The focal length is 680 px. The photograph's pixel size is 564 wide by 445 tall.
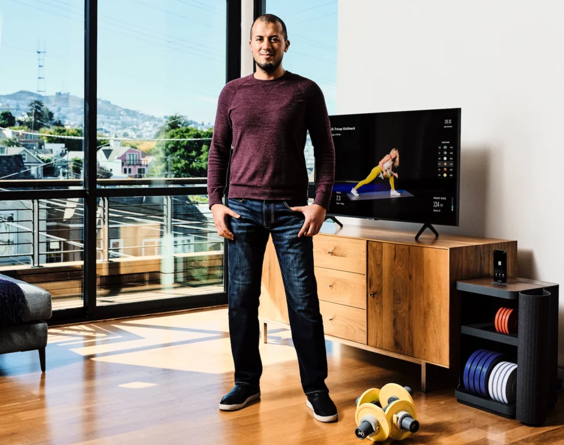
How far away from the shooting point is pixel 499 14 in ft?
10.4

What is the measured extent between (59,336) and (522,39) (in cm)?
287

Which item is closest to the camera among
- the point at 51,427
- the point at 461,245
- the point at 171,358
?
the point at 51,427

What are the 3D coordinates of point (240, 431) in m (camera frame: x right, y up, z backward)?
(-0.15, -0.74, -2.42)

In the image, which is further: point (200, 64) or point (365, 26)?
point (200, 64)

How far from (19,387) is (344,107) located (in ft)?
7.59

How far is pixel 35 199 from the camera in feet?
13.4

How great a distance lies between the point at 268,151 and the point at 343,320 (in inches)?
43.2

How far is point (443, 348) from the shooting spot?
2841 mm

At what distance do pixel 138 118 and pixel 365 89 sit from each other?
1.55 metres

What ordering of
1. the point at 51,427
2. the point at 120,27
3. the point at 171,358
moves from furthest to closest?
1. the point at 120,27
2. the point at 171,358
3. the point at 51,427

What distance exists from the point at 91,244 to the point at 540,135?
8.85 ft

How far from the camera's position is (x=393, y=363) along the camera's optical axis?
340 centimetres

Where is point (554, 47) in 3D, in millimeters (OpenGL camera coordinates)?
(1185, 761, -2962)

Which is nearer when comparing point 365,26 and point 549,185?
point 549,185

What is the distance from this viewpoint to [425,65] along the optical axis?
11.6 ft

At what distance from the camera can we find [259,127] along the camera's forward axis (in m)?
2.56

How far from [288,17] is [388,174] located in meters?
1.85

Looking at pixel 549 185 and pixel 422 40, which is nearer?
pixel 549 185

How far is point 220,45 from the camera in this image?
15.8 feet

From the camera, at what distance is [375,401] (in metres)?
2.58

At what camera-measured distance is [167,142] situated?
4.63m

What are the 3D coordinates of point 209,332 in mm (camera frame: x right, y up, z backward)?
(-425, -643, -3997)
